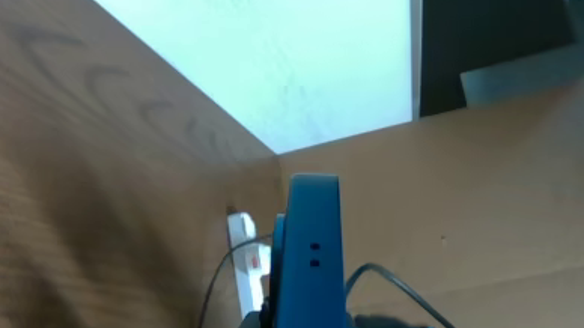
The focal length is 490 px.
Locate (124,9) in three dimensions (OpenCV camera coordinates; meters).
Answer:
(-0.199, -0.183, 0.584)

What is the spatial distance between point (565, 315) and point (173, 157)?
2.866 feet

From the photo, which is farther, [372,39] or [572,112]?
[572,112]

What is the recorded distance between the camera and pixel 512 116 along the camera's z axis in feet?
3.670

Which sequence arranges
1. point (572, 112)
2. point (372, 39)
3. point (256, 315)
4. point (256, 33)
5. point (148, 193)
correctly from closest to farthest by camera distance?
point (256, 315) → point (148, 193) → point (256, 33) → point (372, 39) → point (572, 112)

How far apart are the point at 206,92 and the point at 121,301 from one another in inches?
17.62

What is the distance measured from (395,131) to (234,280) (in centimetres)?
60.3

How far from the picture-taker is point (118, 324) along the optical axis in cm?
46.3

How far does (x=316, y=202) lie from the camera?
0.103 metres

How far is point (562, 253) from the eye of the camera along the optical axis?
1.032 m

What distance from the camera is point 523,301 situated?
1.038m

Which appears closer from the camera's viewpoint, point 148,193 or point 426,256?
point 148,193

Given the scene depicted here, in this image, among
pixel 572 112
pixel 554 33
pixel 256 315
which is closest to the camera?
pixel 256 315

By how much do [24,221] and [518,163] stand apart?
3.327 feet

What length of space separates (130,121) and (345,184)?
0.722 meters

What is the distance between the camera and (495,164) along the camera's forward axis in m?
1.108

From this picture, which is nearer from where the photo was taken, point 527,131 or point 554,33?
point 554,33

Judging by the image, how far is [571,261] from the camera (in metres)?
1.024

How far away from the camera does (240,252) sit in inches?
31.23

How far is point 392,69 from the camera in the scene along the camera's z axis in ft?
2.905

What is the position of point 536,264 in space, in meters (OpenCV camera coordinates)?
(0.530, 0.217, 1.043)

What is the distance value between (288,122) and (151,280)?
0.590m

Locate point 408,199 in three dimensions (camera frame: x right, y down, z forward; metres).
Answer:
(0.277, 0.084, 1.157)
